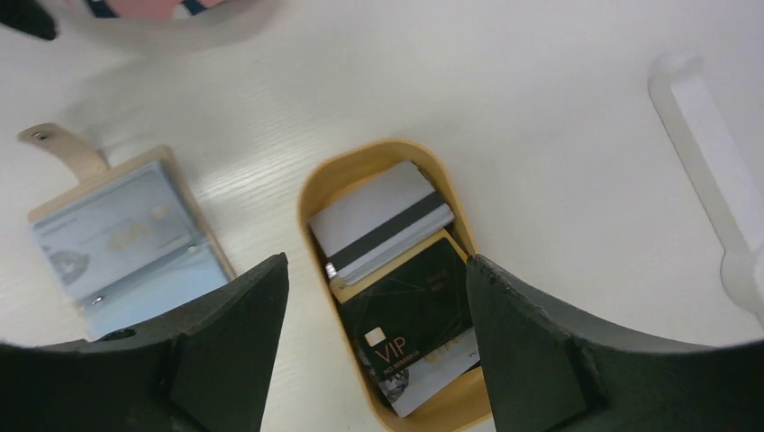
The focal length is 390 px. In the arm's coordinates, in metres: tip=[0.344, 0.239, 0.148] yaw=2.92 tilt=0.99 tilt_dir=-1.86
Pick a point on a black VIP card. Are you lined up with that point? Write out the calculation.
Black VIP card: at (406, 314)
Spot straight below the gripper: (359, 259)
Error right in the image ≈ 0.030 m
Error up in the image ≈ -0.035 m
Image right, in the arm's axes = (cos(yaw), sin(yaw)) = (cos(2.92), sin(2.92)) = (-0.976, 0.220)
Image up, in the arm's axes = (-sin(yaw), cos(yaw)) = (-0.220, -0.976)
Move = error right × image right + error up × image up = 0.030 × (-0.976, 0.220) + (-0.035) × (-0.220, -0.976) = (-0.022, 0.041) m
New position = tip + move = (0.344, 0.239) + (-0.022, 0.041) = (0.322, 0.280) m
Distance to move = √((-0.022)² + 0.041²) = 0.047 m
Lined up (within 0.02 m)? 0.047 ≥ 0.02, so no
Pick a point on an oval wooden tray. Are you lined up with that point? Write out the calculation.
Oval wooden tray: at (457, 409)
Spot straight below the gripper: (359, 259)
Error right in the image ≈ 0.067 m
Error up in the image ≈ -0.100 m
Image right, in the arm's axes = (cos(yaw), sin(yaw)) = (cos(2.92), sin(2.92)) = (-0.976, 0.220)
Image up, in the arm's axes = (-sin(yaw), cos(yaw)) = (-0.220, -0.976)
Move = error right × image right + error up × image up = 0.067 × (-0.976, 0.220) + (-0.100) × (-0.220, -0.976) = (-0.043, 0.112) m
New position = tip + move = (0.344, 0.239) + (-0.043, 0.112) = (0.301, 0.351) m
Distance to move = √((-0.043)² + 0.112²) = 0.120 m
Lined up (within 0.02 m)? 0.120 ≥ 0.02, so no
